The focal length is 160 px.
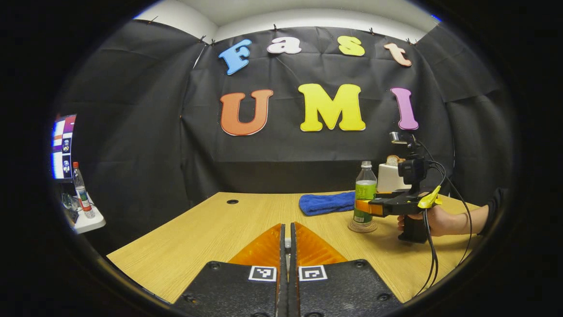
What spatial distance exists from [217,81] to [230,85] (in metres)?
0.105

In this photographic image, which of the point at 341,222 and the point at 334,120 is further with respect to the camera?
the point at 334,120

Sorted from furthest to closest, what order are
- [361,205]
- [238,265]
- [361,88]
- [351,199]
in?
[361,88]
[351,199]
[361,205]
[238,265]

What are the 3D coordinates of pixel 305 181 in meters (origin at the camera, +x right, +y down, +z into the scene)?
(0.118, 0.123, 0.732)

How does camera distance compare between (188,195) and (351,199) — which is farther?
(188,195)

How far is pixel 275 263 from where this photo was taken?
0.255 feet

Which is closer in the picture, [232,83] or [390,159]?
[390,159]

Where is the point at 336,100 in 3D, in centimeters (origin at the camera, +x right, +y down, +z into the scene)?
(28.2, -34.0, 70.9)

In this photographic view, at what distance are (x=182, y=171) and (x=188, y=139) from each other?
21.5 cm

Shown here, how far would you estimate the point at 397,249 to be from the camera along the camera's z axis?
207 millimetres

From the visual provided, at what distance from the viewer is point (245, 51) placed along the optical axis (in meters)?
0.786

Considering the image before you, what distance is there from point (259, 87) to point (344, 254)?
901 mm

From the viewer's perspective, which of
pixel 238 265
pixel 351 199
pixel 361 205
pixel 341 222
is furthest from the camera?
pixel 351 199

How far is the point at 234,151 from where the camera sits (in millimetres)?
775

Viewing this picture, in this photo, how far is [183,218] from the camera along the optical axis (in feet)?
1.364

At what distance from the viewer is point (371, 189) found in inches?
12.61

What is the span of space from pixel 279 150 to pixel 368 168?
0.470m

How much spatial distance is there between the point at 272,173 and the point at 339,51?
0.941m

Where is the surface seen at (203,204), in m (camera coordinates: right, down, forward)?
(-0.337, 0.220, 0.577)

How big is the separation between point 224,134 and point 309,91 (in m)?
0.519

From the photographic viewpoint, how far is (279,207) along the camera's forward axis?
570mm

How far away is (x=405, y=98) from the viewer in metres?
0.607

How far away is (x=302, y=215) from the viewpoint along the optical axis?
0.480 meters
